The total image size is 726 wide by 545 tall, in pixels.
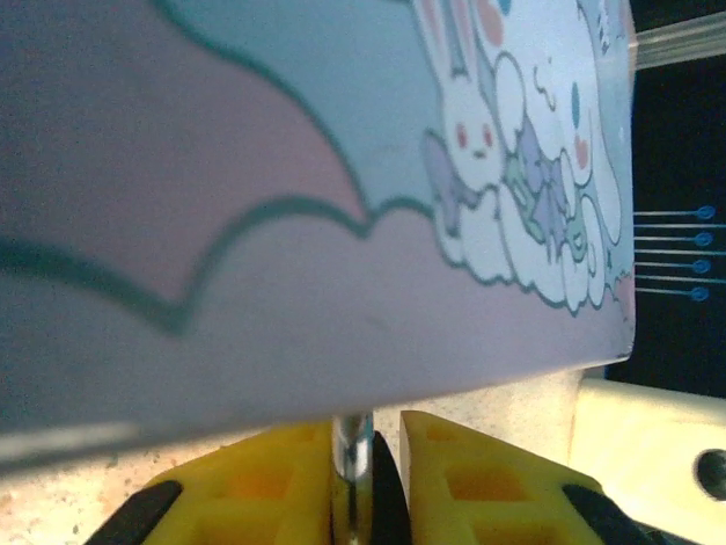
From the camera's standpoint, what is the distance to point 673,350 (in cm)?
57.8

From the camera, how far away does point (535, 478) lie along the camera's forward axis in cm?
6.4

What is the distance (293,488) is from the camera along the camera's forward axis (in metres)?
0.063

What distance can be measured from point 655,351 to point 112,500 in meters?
0.662

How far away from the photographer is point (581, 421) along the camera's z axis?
438mm

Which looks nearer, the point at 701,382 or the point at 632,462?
the point at 632,462

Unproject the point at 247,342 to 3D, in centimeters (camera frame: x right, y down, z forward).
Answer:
(-1.2, 0.7, 4.6)

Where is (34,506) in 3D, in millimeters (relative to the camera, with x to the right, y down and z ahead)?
(-65, 46, 88)

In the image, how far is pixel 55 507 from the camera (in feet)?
0.297

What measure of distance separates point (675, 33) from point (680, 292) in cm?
36.8

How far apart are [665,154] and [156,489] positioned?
76.1 centimetres

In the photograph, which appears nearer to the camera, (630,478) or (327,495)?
(327,495)

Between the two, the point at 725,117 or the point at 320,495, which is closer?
the point at 320,495

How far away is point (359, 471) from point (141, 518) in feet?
0.092

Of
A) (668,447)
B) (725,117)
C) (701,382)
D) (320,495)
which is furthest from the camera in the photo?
(725,117)

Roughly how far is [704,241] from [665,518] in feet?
1.220

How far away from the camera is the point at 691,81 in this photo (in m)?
0.635

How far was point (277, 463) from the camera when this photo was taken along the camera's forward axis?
7.1 cm

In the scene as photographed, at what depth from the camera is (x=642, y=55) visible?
66.2 cm

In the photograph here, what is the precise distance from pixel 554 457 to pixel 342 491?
1.295ft

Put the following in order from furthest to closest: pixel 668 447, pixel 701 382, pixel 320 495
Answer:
pixel 701 382, pixel 668 447, pixel 320 495

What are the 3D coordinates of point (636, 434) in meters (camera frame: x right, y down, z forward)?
(0.248, 0.147, 0.406)

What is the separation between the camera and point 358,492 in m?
0.061
